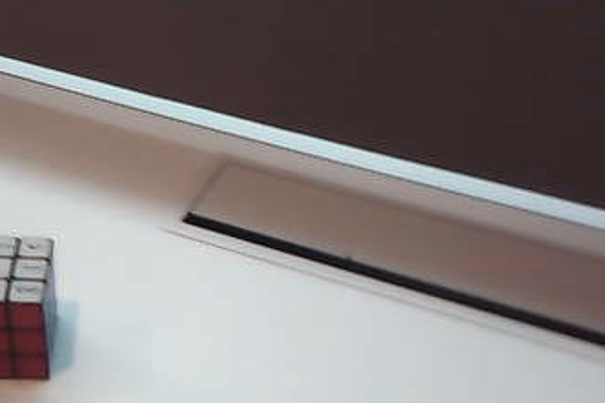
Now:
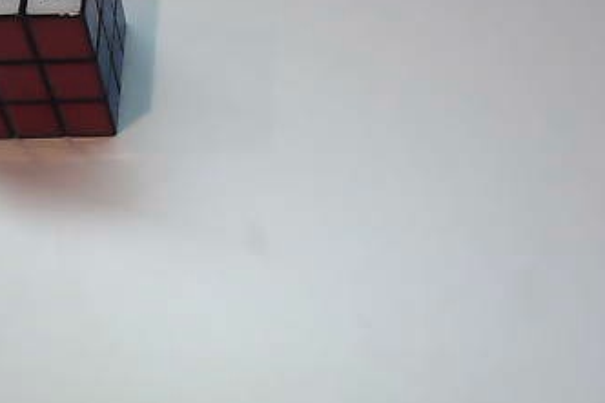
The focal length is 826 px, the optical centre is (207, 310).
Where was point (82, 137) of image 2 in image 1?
[26, 379]
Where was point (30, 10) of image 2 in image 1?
[10, 299]
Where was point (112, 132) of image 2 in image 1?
[46, 377]
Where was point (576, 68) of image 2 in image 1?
[334, 358]
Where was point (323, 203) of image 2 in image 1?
out of view
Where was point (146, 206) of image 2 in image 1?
out of view
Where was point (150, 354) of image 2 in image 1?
out of view
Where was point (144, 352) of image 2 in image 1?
out of view
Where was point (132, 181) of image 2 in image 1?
out of view
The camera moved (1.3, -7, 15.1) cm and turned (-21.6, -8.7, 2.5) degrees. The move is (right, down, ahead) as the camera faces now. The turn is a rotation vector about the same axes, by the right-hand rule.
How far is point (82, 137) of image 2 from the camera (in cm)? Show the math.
In image 1: (26, 379)
Lens distortion: small
Corrected for the turn = (26, 379) rotated by (21.6, 8.7, -2.5) degrees = (147, 67)
Disparity in y = 67 - 137 = -70 px
Pixels from centre = 67 - 310 = -243 px
Depth = (focal length * move down - pixels from centre * move ahead) / disparity = (826 * (-7) - (-243) * 15.1) / (-70) = (-5782 - (-3669.3)) / (-70) = -2112.7 / (-70) = 30.2 cm
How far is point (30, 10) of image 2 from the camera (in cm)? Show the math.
In image 1: (10, 299)
Lens distortion: small
Corrected for the turn = (10, 299) rotated by (21.6, 8.7, -2.5) degrees = (123, -19)
Disparity in x = 123 - 30 = 93 px
Pixels from centre = 123 - 207 = -84 px
Depth = (focal length * move right - pixels from centre * move ahead) / disparity = (826 * 1.3 - (-84) * 15.1) / 93 = (1073.8 - (-1268.4)) / 93 = 2342.2 / 93 = 25.2 cm
